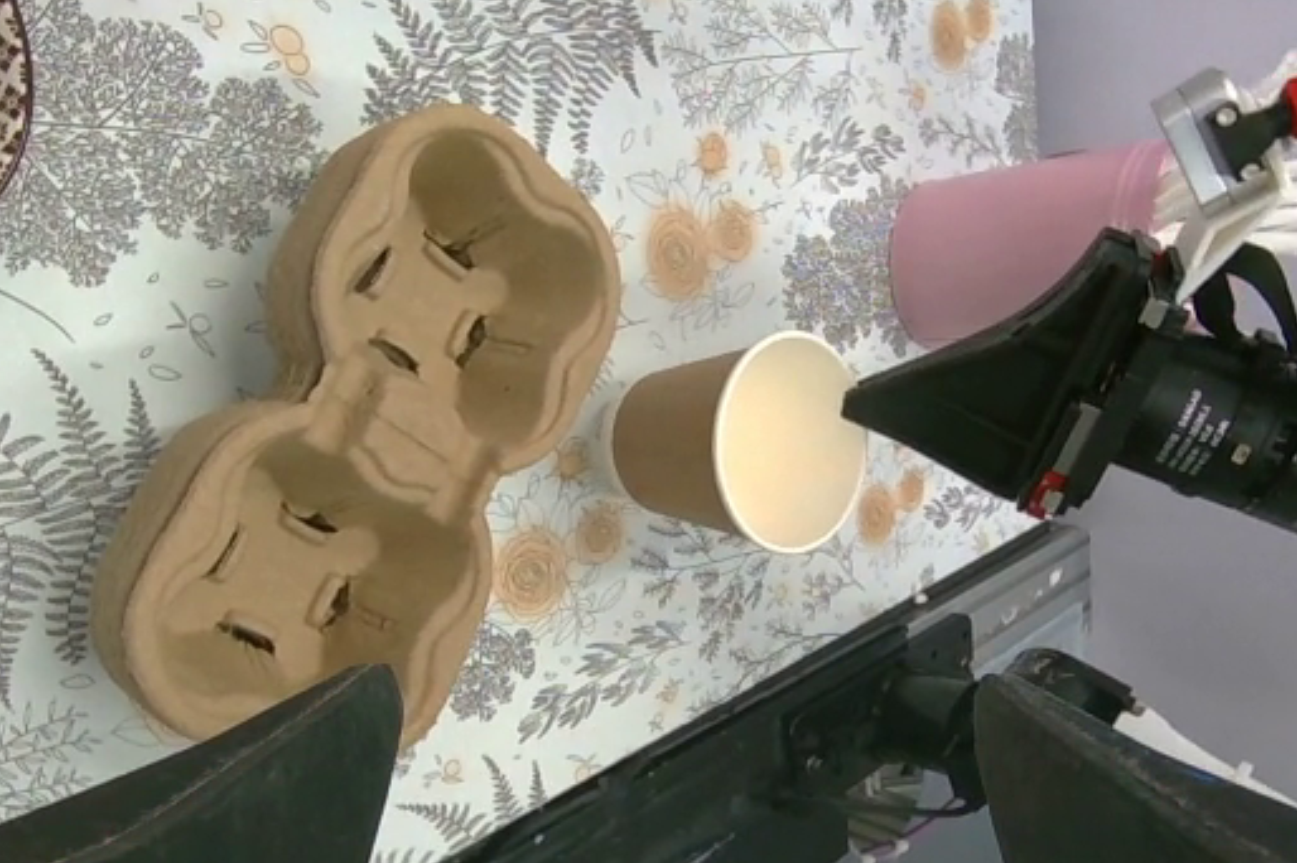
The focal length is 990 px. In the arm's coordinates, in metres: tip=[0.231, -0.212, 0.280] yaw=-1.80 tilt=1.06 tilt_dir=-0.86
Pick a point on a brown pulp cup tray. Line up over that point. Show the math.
Brown pulp cup tray: pixel (299, 543)
Spot straight below the gripper: (210, 586)
Gap right in the image ≈ 0.043 m
Gap up in the image ≈ 0.008 m
Image right, in the arm's axes = (cos(yaw), sin(yaw)) = (cos(-1.80), sin(-1.80)) = (-0.227, -0.974)
Image up, in the arm's axes = (-sin(yaw), cos(yaw)) = (0.974, -0.227)
Move = gap right × image right + gap up × image up = 0.043 × (-0.227, -0.974) + 0.008 × (0.974, -0.227) = (-0.002, -0.044) m
New position = tip + move = (0.231, -0.212) + (-0.002, -0.044) = (0.229, -0.256) m
Length of the move = √((-0.002)² + (-0.044)²) = 0.044 m
Lined up already (within 0.02 m)? 0.044 ≥ 0.02, so no
